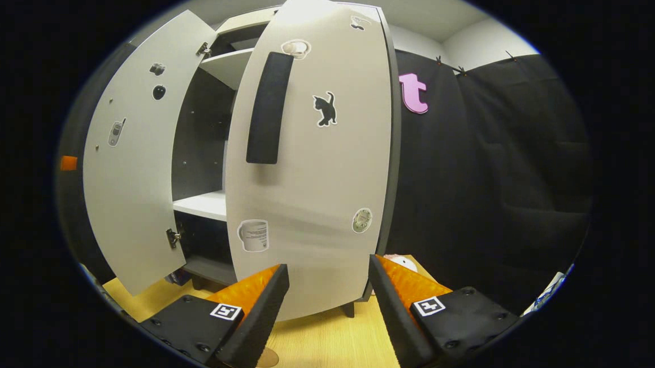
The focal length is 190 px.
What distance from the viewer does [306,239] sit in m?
0.243

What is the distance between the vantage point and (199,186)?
1.455 ft

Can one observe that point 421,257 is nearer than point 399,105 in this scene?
No

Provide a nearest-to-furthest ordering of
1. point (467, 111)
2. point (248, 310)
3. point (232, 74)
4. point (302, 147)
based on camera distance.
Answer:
1. point (248, 310)
2. point (302, 147)
3. point (232, 74)
4. point (467, 111)

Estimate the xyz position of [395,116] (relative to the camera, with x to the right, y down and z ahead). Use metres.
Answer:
(0.123, -0.138, 0.289)

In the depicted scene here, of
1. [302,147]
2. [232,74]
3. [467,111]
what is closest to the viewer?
[302,147]

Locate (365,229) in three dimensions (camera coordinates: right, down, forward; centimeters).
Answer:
(6.7, 8.9, 30.0)

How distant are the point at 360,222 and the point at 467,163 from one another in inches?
35.20

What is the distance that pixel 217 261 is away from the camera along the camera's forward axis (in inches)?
15.93

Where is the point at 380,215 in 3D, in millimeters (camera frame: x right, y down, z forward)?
(96, 65, 310)

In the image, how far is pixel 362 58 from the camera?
249mm

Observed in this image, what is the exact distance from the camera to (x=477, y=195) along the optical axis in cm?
72.9

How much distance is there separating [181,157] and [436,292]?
1.755ft

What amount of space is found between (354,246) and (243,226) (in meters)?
0.189

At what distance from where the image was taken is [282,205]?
21.9 cm

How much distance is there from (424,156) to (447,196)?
0.911 ft

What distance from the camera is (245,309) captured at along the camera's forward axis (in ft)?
0.221

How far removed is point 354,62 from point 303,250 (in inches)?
14.00

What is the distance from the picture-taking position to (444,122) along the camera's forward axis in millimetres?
774

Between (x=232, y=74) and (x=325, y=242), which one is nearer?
(x=325, y=242)

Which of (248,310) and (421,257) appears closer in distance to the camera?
(248,310)

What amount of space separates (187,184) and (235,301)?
1.511ft

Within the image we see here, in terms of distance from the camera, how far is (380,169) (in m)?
0.294
